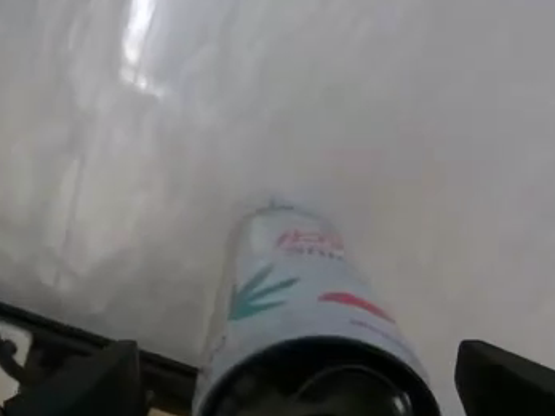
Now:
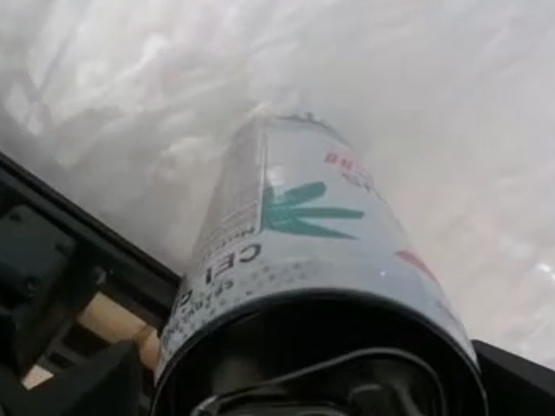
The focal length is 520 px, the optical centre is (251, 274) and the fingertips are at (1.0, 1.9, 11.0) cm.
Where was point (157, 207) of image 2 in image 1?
[179, 323]
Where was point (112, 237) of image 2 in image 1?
[152, 359]
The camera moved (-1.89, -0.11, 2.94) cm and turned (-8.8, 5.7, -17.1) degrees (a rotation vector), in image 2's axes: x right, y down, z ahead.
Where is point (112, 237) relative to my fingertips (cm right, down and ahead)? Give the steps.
Same point in image 1: (152, 359)
Lens distortion: small
Without the rotation = (152, 359) rotated by (8.8, -5.7, 17.1) degrees = (90, 240)
Parallax in x = 90 - 112 = -22 px
Pixels from centre = 90 - 251 = -161 px
Depth = (focal length * move right - pixels from centre * move ahead) / parallax = (520 * (-1.89) - (-161) * 2.94) / (-22) = (-982.8 - (-473.34)) / (-22) = -509.46 / (-22) = 23.2 cm
Right of the camera = (x - centre x) * depth / focal length = (112 - 251) * 23.2 / 520 = -6.2 cm
Down from the camera = (y - centre y) * depth / focal length = (237 - 274) * 23.2 / 520 = -1.7 cm
Offset = (right, down, depth) - fingertips = (-6.2, -1.7, 23.2) - (1.0, 1.9, 11.0) = (-7.2, -3.6, 12.2) cm
Is that point where the fingertips would close? no
